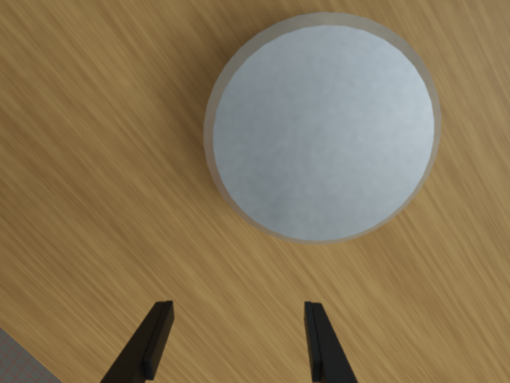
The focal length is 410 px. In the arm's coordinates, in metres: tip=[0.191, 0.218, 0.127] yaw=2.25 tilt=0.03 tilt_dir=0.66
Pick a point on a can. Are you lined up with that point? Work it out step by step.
Can: pixel (322, 128)
Spot straight below the gripper: (246, 231)
Error right in the picture ≈ 0.029 m
Error up in the picture ≈ 0.059 m
Picture right, in the arm's axes = (cos(yaw), sin(yaw)) = (cos(2.25), sin(2.25)) = (-0.628, 0.778)
Picture up, in the arm's axes = (-sin(yaw), cos(yaw)) = (-0.778, -0.628)
Move = error right · picture right + error up · picture up = 0.029 · (-0.628, 0.778) + 0.059 · (-0.778, -0.628) = (-0.064, -0.014) m
Goal = tip + move = (0.191, 0.218) + (-0.064, -0.014) = (0.127, 0.204) m
Length of the move = √((-0.064)² + (-0.014)²) = 0.066 m
Lined up (within 0.02 m)? 0.066 ≥ 0.02, so no
